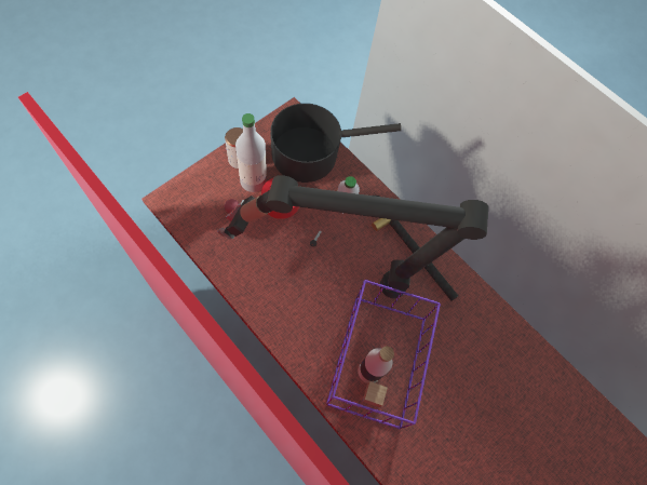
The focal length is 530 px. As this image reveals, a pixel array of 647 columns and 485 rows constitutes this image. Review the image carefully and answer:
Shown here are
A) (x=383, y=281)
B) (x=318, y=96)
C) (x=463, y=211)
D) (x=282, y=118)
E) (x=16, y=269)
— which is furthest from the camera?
(x=318, y=96)

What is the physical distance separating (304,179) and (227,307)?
0.82m

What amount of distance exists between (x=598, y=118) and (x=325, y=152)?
28.56 inches

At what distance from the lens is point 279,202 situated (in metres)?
1.06

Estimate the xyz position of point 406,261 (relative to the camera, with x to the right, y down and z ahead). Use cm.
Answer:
(19.8, 4.5, 126.5)

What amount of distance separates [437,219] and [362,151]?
1334 millimetres

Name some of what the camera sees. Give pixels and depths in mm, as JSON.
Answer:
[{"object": "bottle", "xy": [376, 364], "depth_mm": 1183}, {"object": "block", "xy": [375, 394], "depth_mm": 1282}, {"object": "hammer", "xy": [413, 246], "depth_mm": 1462}, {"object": "pot", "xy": [311, 140], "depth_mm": 1594}]

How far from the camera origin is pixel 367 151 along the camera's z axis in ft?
7.43

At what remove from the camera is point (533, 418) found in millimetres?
1333

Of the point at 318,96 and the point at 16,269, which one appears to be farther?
the point at 318,96

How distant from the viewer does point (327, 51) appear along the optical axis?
269.1 centimetres

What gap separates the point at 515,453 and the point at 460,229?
63.8 centimetres

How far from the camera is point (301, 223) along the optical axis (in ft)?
4.89

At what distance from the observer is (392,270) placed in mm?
1337

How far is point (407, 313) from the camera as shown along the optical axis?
1397 mm

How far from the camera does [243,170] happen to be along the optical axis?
1413mm

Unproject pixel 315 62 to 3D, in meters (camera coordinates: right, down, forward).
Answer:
(-0.038, -0.916, 2.657)

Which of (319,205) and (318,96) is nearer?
(319,205)
